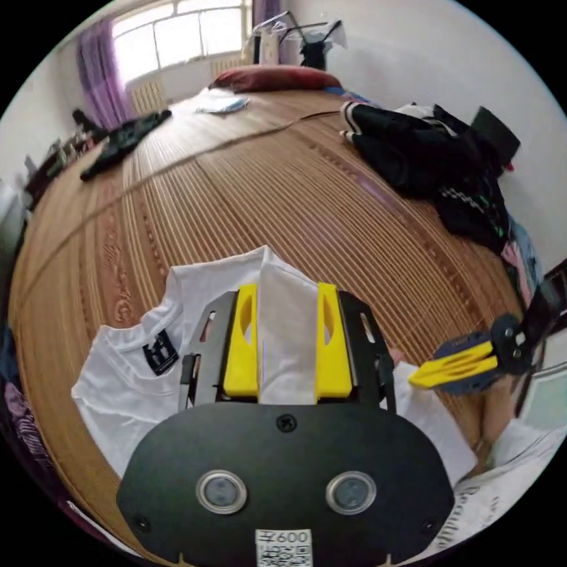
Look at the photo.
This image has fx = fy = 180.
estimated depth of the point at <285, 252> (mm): 417
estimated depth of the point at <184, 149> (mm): 588
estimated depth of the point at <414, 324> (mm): 357
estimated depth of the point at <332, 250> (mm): 420
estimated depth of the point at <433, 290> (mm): 382
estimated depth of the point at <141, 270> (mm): 393
